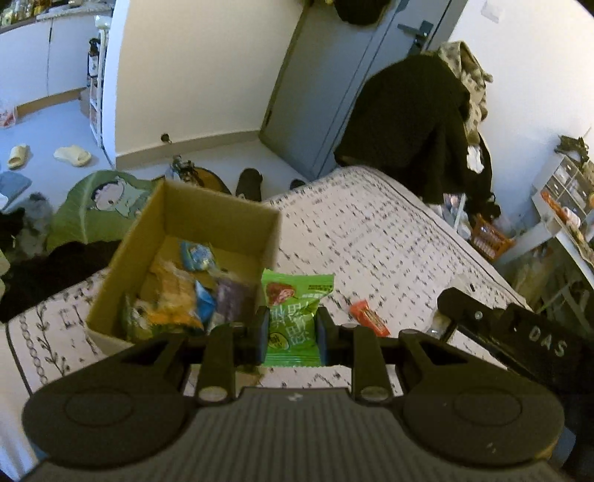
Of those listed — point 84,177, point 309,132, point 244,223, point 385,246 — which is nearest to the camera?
point 244,223

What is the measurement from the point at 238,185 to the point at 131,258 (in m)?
0.979

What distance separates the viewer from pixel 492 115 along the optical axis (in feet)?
2.449

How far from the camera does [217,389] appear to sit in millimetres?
61

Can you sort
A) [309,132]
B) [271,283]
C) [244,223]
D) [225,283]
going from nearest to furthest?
[271,283] → [225,283] → [244,223] → [309,132]

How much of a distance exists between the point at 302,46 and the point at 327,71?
0.226 metres

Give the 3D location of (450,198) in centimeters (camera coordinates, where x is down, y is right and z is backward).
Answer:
(-14.6, 47.2, -73.1)

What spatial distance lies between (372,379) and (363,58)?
1.322 meters

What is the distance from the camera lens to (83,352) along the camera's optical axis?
0.212 m

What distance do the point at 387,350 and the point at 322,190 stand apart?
1.530ft

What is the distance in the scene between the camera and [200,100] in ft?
3.660

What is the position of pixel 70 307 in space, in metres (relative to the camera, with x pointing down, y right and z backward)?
(0.068, -0.251, -0.229)

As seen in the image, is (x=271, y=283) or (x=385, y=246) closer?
(x=271, y=283)

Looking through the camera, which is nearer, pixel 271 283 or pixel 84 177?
pixel 271 283

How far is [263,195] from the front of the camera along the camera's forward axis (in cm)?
122.2

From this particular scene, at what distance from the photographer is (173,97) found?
100.1 cm

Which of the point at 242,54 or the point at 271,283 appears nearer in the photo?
the point at 271,283

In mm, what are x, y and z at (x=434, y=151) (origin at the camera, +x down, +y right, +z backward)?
(-229, 335, -571)

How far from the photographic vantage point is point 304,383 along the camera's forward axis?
280 mm

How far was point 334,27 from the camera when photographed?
1008 millimetres

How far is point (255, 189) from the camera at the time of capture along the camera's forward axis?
115.2cm

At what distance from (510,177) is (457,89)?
1.746ft

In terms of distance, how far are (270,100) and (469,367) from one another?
1.634m
